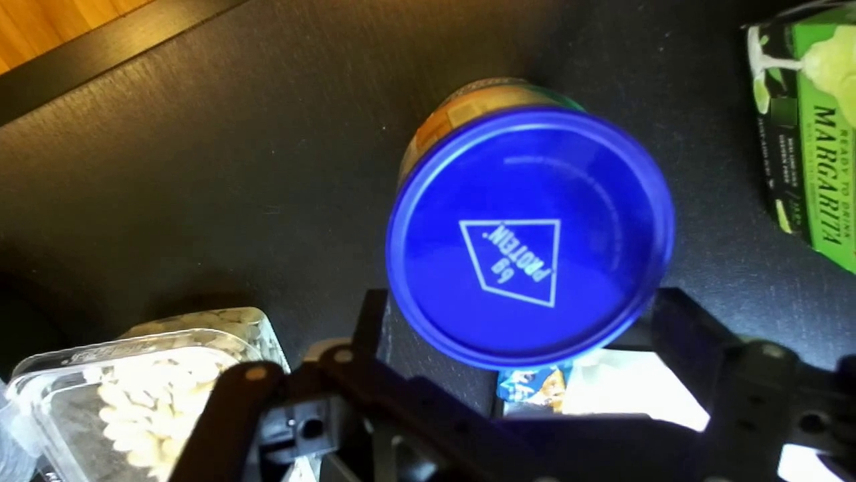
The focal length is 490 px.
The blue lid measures 9 cm across.
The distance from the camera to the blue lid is 15 cm.
